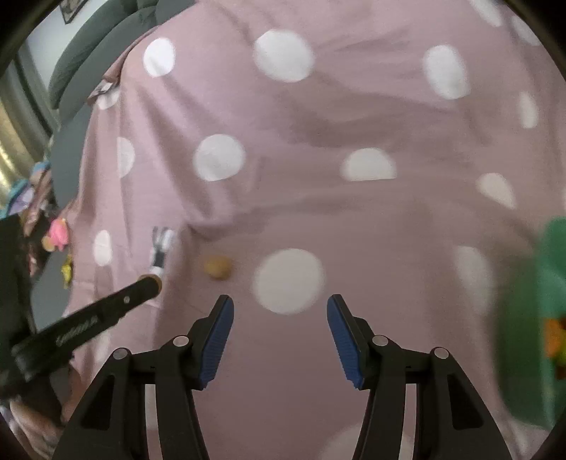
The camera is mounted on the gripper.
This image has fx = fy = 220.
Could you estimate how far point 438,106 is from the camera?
It's about 17.4 cm away.

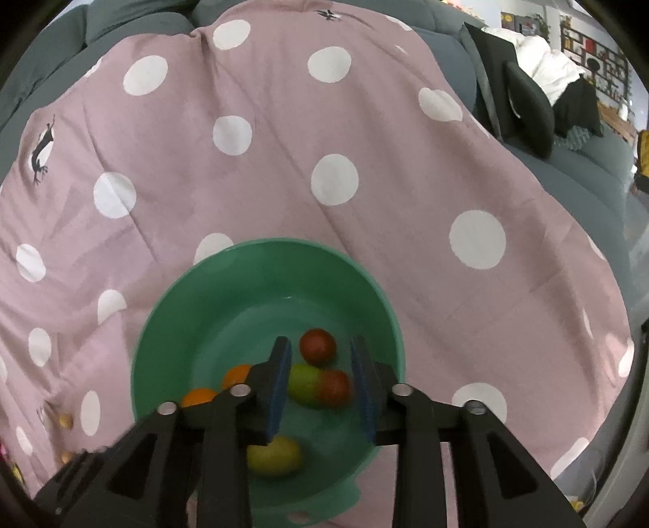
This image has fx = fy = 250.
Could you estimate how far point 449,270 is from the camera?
It's about 25.0 cm away.

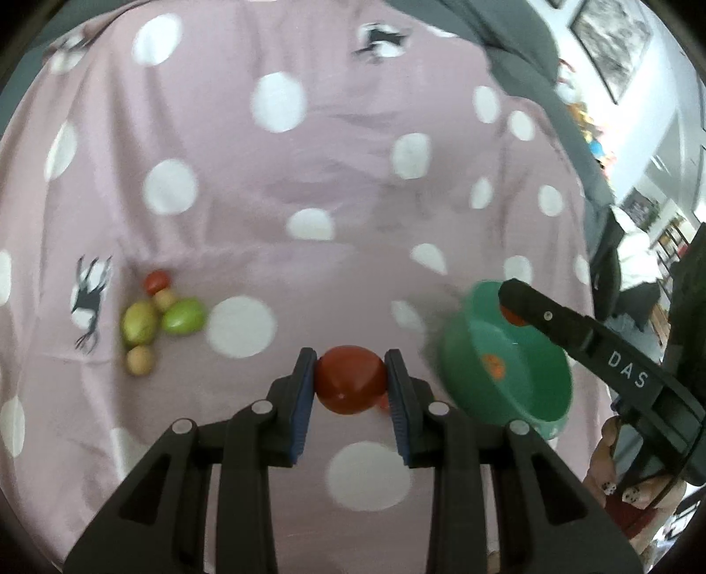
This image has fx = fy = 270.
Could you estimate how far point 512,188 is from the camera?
It's about 45.1 cm away.

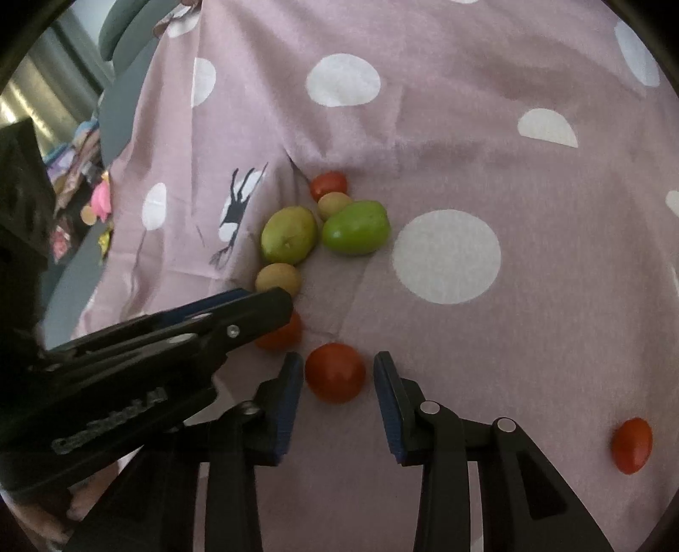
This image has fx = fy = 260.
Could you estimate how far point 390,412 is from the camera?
It's about 8.2 cm away.

